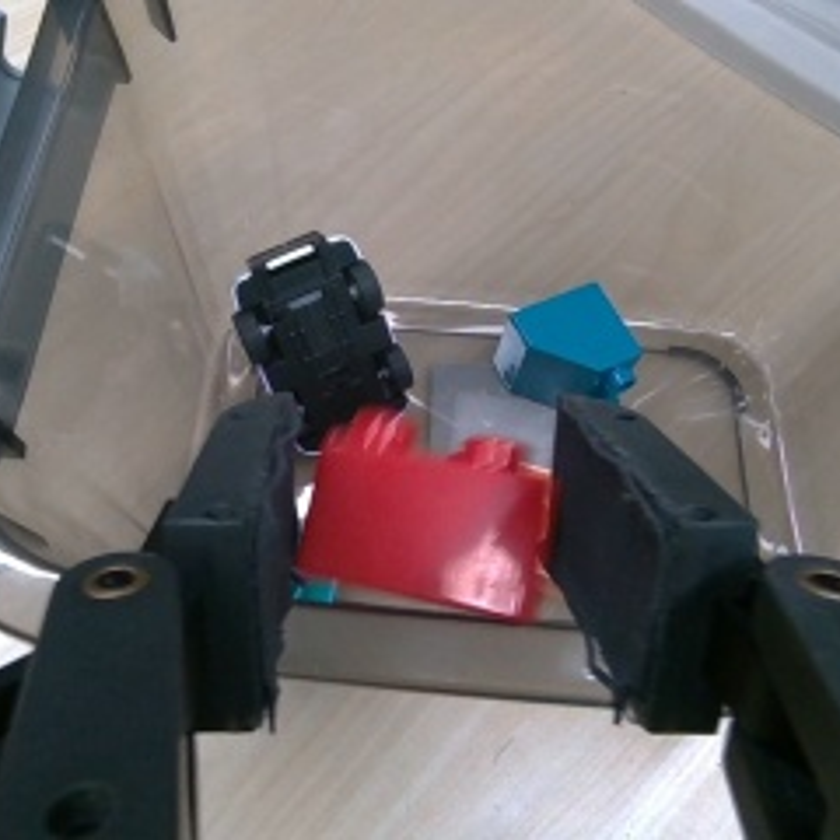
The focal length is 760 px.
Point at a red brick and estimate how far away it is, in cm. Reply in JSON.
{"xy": [425, 516], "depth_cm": 9.8}
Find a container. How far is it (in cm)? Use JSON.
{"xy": [54, 264], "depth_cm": 14.4}
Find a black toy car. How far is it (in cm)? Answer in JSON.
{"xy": [320, 330], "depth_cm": 22.2}
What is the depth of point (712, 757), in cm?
21.7
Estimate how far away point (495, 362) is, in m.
0.262
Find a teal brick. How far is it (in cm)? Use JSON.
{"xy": [568, 351], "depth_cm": 23.0}
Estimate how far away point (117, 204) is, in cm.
17.3
